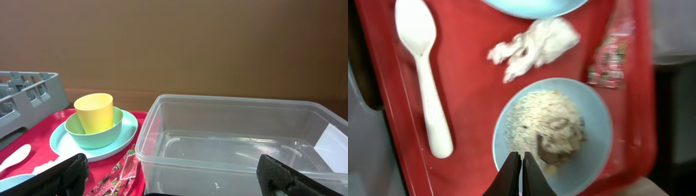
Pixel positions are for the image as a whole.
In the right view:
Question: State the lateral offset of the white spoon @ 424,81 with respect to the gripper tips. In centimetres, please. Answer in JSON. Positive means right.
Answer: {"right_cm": -9}

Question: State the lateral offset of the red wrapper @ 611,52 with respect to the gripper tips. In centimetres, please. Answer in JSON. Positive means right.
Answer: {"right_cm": 11}

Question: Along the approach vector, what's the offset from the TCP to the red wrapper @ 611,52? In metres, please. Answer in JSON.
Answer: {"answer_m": 0.15}

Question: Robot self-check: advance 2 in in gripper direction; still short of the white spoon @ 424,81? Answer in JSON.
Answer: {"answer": true}

